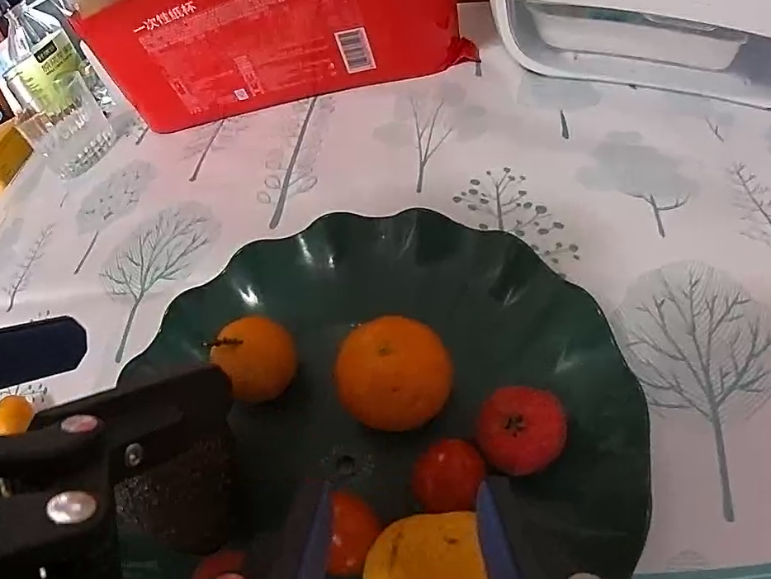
For the dark green dish at (x=509, y=321) to come early in a sideways sweep across the picture, which side should the sweep start on, left or right?
Answer: Right
Scanning upward from the bottom edge of the image, which of the red package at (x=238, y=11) or the small red fruit at (x=523, y=422) do you hit last?
Answer: The red package
Would pushing the small red fruit at (x=523, y=422) to the right, as seen from the camera, move it toward the red package?
Answer: No
If this photo were printed on thin paper and held up to a light, would the small red fruit at (x=523, y=422) look to the right or left of the red package when seen from the front?
Answer: Right
Considering only the red package and the small red fruit at (x=523, y=422), is the small red fruit at (x=523, y=422) in the background or the foreground?
Answer: The foreground
